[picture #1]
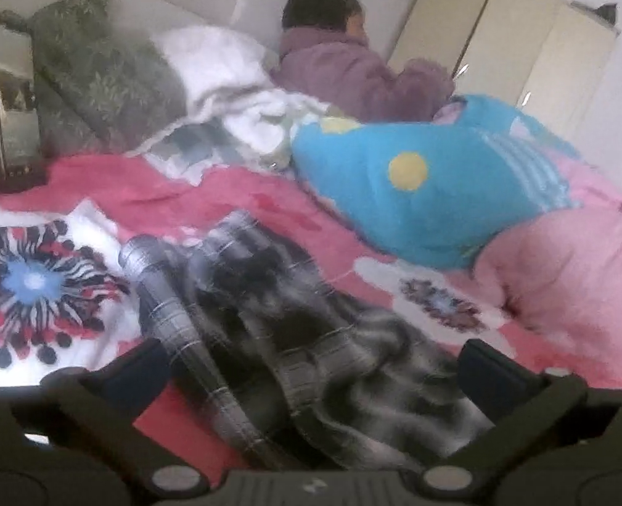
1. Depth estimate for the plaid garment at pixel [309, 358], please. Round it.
Approx. 25 cm.
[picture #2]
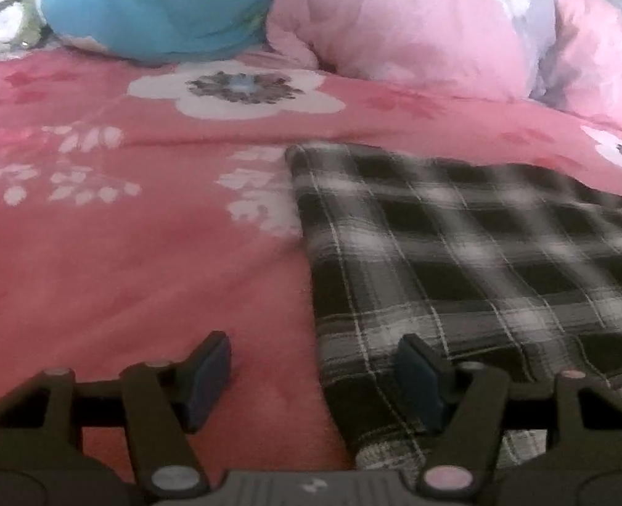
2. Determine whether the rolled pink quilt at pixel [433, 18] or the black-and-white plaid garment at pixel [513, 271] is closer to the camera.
The black-and-white plaid garment.
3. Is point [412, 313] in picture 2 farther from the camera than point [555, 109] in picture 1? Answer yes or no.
No.
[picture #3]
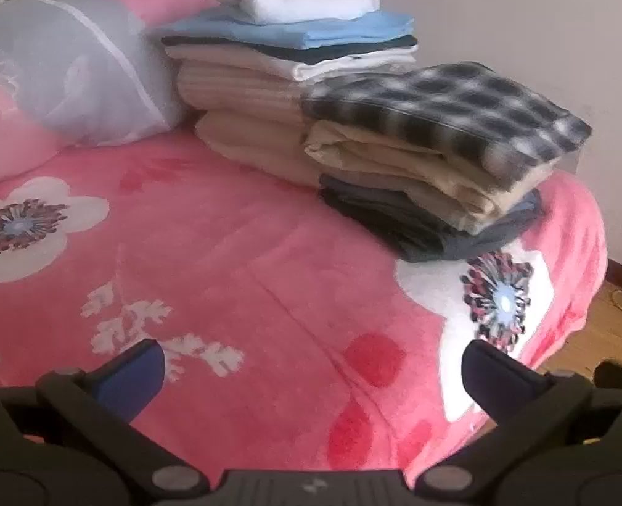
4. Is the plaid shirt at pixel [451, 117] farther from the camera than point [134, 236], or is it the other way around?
Point [134, 236].
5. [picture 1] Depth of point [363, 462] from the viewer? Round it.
Approx. 24 cm.
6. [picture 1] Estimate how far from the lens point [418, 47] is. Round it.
Approx. 215 cm.
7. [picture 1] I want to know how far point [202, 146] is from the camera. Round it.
Approx. 64 cm.
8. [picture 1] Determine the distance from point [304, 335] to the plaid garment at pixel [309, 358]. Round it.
Approx. 2 cm.
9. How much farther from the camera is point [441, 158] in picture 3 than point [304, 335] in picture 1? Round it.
13 cm.
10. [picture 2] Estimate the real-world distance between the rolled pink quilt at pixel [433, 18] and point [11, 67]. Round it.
Approx. 56 cm.
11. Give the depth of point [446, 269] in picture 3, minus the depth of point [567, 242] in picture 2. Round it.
20 cm.
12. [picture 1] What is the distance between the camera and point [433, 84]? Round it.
Approx. 94 cm.
